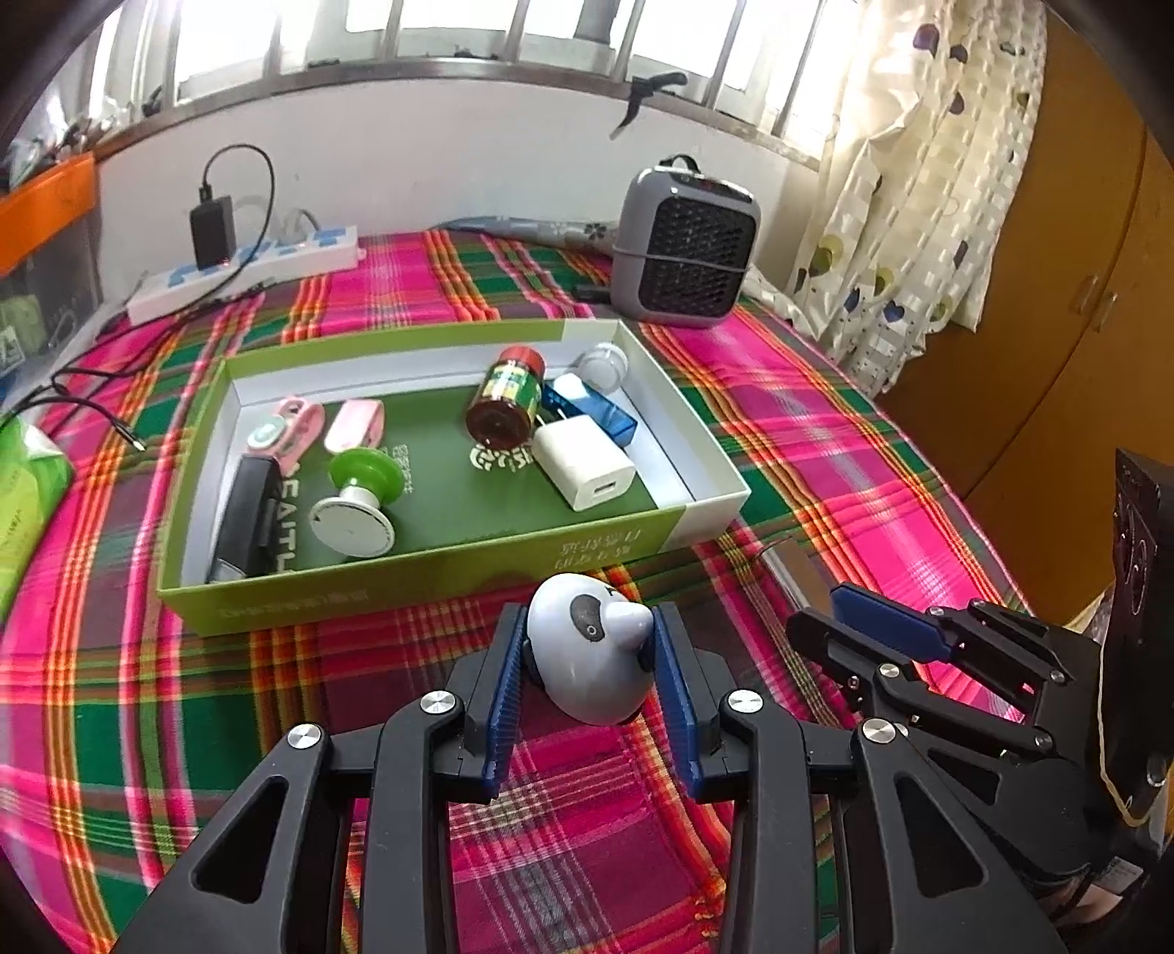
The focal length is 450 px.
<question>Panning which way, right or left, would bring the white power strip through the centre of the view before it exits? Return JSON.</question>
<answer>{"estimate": "left"}</answer>
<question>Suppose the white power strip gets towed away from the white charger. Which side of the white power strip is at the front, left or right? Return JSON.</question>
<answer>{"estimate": "left"}</answer>
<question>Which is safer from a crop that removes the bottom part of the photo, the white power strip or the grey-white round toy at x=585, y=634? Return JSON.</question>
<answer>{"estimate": "the white power strip"}</answer>
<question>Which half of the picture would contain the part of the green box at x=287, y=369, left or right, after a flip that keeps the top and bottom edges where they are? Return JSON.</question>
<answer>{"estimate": "right"}</answer>
